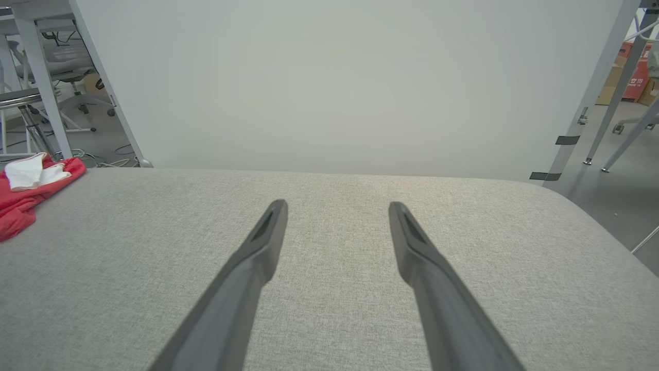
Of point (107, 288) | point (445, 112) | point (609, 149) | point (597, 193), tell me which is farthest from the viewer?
point (609, 149)

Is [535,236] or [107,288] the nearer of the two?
[107,288]

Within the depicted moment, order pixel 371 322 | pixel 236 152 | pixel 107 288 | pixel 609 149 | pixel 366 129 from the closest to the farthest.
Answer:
1. pixel 371 322
2. pixel 107 288
3. pixel 366 129
4. pixel 236 152
5. pixel 609 149

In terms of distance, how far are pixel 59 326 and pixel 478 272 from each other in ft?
1.383

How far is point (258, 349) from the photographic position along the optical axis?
207 millimetres

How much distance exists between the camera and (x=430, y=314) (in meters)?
0.067

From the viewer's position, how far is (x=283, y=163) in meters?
0.727

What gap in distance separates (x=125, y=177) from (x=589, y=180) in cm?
183.4

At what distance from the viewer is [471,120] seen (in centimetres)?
56.0

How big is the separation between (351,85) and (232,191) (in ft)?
1.162

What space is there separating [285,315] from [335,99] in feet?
1.611

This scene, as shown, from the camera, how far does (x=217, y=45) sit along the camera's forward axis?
0.582 metres

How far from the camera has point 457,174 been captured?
63.7cm

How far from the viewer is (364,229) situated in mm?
326

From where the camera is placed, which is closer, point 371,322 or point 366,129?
point 371,322

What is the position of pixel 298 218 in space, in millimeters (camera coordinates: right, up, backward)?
(-42, -46, -347)

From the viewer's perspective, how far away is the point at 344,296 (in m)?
0.246

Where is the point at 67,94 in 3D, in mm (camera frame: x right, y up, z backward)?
(-2302, 792, -2094)

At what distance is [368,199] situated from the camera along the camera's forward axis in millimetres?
389

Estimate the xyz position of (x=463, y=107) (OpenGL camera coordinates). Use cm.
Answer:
(29.4, 16.9, -54.9)

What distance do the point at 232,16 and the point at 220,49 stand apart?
0.262 ft

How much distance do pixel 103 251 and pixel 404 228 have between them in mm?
380

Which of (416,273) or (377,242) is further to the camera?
(377,242)
